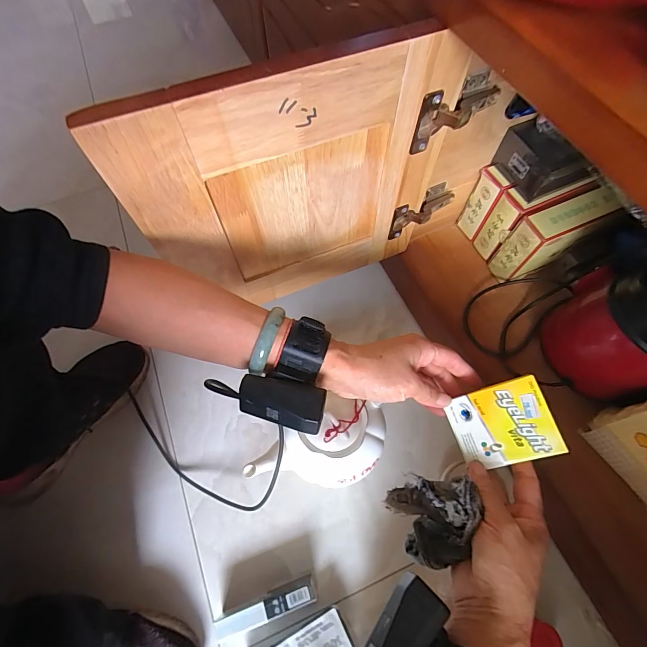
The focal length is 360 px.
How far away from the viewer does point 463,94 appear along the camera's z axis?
0.339 meters

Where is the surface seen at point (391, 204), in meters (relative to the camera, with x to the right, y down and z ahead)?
(0.081, -0.142, 0.425)

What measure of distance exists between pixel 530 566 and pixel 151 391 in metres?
0.510

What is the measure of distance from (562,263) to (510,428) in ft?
1.013

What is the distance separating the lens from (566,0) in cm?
19.8

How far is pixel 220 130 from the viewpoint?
261 millimetres

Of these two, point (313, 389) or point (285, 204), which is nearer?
point (313, 389)

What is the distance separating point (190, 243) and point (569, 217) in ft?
1.418

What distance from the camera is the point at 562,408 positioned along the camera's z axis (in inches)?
17.02

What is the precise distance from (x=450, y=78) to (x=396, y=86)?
0.172 ft

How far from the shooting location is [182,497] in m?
0.488

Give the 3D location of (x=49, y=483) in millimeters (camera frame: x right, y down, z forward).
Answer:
(-370, 217, 484)

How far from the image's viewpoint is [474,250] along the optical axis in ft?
1.755

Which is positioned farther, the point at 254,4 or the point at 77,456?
the point at 254,4

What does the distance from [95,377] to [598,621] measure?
27.91 inches

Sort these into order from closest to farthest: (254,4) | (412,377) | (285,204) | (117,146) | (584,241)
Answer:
(117,146) < (412,377) < (285,204) < (584,241) < (254,4)

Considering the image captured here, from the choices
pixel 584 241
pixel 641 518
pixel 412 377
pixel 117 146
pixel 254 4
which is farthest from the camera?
pixel 254 4

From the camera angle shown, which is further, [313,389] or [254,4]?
[254,4]

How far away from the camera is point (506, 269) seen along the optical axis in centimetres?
49.3

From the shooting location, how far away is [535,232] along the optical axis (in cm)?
42.4

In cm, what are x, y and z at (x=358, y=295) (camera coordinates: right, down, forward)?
(6.0, -4.8, 60.3)

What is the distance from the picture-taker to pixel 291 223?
1.273 feet

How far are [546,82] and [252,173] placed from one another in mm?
218
